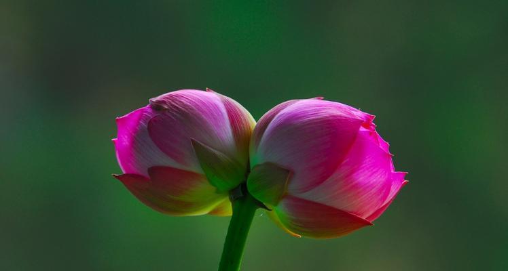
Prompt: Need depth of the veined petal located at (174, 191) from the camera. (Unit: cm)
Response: Approx. 48.0 centimetres

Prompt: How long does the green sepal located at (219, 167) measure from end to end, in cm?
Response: Approx. 3.7 centimetres

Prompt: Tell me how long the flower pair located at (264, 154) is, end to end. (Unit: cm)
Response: Approx. 16.6 centimetres

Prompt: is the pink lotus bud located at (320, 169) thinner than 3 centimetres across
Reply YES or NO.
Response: NO

